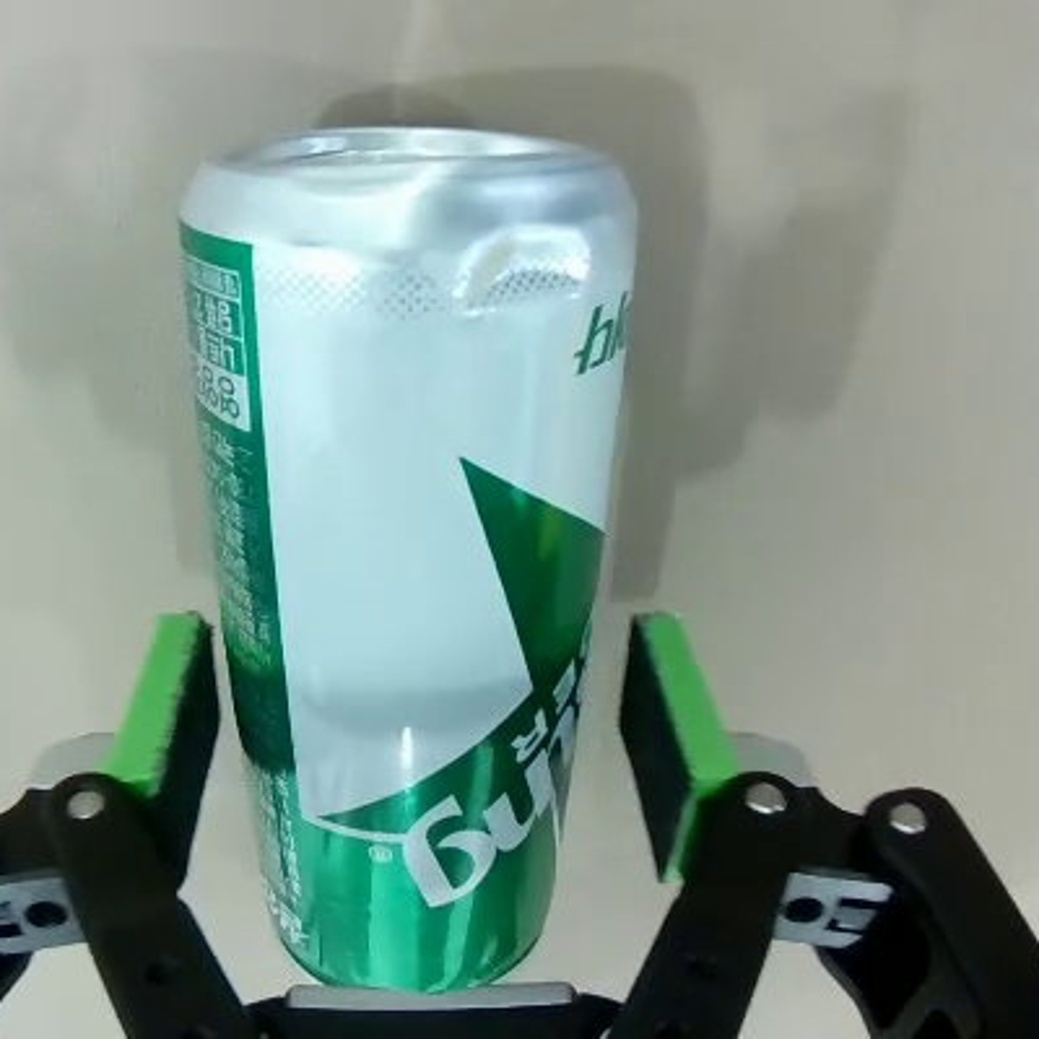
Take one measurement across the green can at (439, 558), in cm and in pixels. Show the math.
True size ≈ 4.6 cm
Edge pixels: (216, 558), (601, 558)
Size in the image = 601 - 216 = 385 px
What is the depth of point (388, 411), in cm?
9.4
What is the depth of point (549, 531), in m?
0.10
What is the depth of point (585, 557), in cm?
11.0
